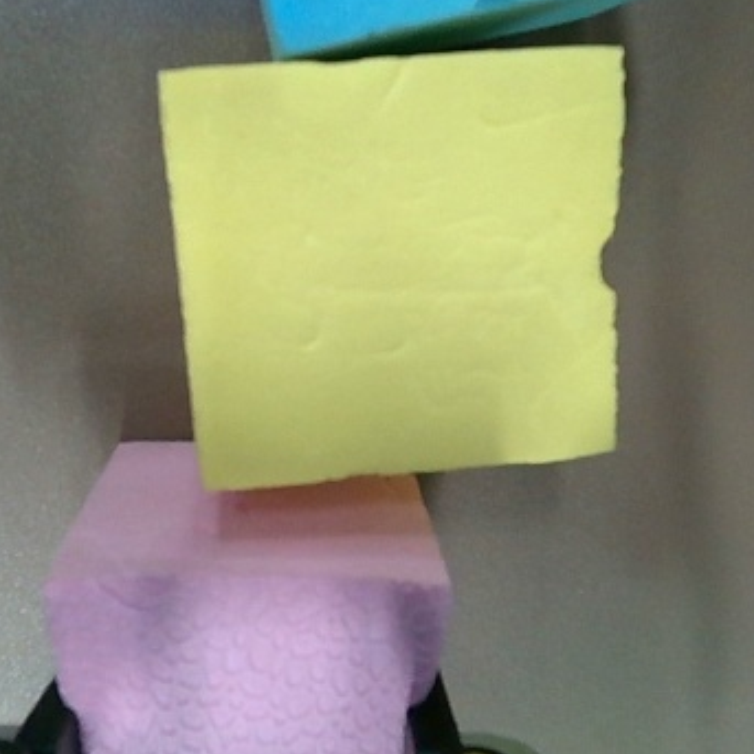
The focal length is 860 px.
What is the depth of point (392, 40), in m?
0.12
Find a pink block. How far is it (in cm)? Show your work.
Pixel: (247, 638)
Edges: (60, 672), (434, 672)
Apparent size = 434 - 60 = 374 px
Real size ≈ 5.6 cm
Distance from the camera = focal length × real size / apparent size = 860 × 5.6 / 374 = 12.9 cm
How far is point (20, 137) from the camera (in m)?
0.16
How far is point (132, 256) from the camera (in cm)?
17.0
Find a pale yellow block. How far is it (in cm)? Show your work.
Pixel: (394, 220)
Edges: (182, 280), (599, 256)
Apparent size = √((599 - 182)² + (280 - 256)²) = 418 px
Real size ≈ 6.0 cm
Distance from the camera = focal length × real size / apparent size = 860 × 6.0 / 418 = 12.3 cm
